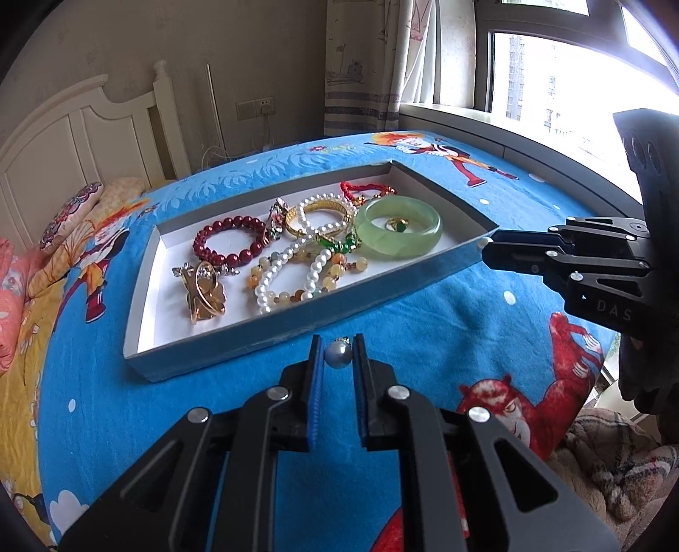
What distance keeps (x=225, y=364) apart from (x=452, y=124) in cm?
70.8

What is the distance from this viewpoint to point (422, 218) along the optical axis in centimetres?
23.3

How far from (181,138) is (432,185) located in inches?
43.33

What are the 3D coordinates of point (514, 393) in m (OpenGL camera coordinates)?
(0.106, -0.068, -0.120)

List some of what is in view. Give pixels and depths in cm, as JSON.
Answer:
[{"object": "tray", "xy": [238, 345], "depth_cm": 14.3}, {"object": "pearl earring", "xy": [337, 353], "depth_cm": 12.1}]

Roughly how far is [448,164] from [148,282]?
0.445 m

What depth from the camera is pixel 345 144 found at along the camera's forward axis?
1.577ft

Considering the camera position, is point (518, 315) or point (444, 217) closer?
point (518, 315)

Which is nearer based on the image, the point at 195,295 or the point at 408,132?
the point at 195,295

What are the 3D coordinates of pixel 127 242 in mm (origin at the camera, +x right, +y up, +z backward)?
(-290, 52, -272)

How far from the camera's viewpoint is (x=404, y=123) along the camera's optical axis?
70.4 cm

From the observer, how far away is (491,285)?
18.4cm

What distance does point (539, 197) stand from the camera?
30.9cm

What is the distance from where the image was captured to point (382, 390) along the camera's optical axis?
82 mm

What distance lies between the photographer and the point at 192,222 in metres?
0.245

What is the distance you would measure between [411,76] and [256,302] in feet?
2.784

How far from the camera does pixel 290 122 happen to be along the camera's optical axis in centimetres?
105.5

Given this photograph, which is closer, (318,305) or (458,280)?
(318,305)
